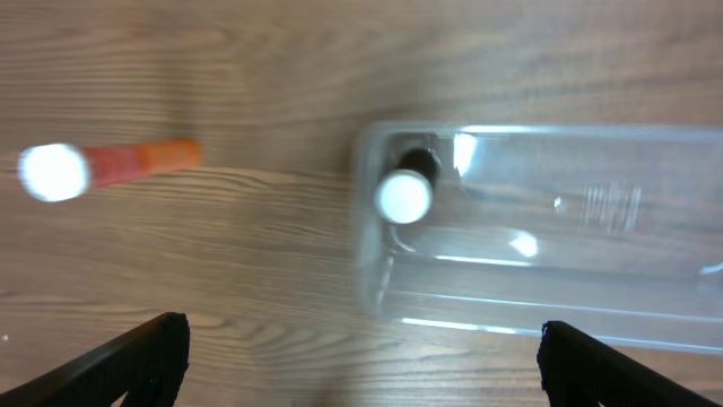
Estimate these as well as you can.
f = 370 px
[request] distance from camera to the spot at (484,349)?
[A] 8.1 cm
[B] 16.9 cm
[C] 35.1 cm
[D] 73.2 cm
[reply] C
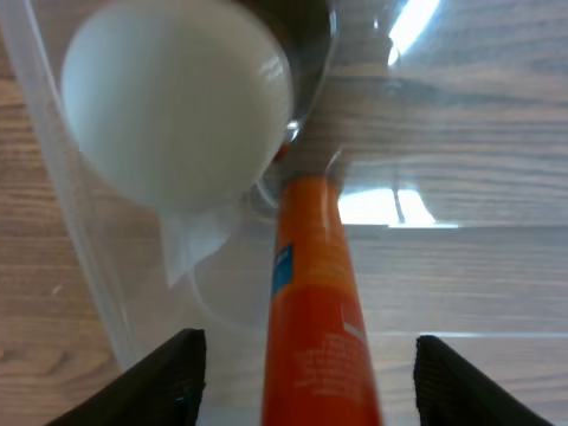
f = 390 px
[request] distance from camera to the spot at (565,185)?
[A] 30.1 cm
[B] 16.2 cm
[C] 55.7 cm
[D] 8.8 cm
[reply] B
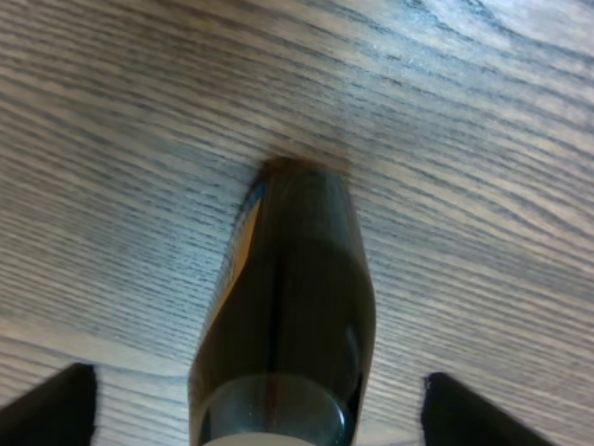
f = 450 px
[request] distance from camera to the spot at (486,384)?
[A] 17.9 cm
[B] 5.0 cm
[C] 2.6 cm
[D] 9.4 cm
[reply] A
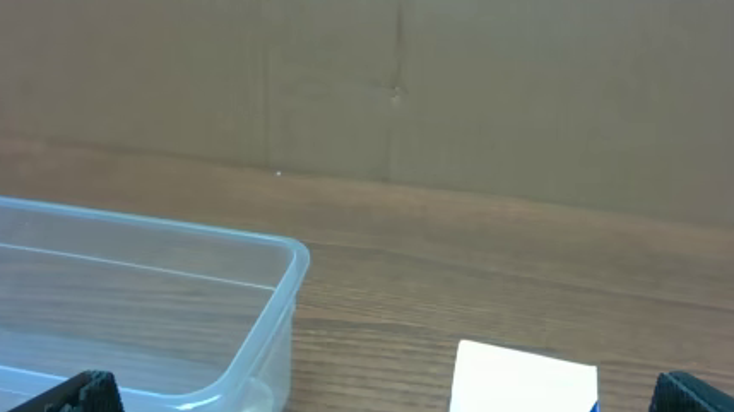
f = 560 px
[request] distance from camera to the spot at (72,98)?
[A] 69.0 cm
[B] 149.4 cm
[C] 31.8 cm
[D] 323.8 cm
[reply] A
